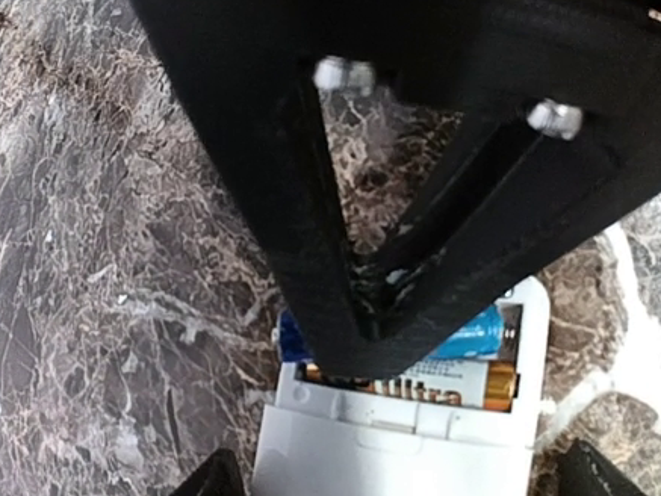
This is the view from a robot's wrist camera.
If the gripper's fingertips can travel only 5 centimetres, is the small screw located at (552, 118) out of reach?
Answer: Yep.
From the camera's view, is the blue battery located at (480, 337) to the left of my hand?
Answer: Nope.
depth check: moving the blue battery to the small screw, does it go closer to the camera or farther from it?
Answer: Closer.
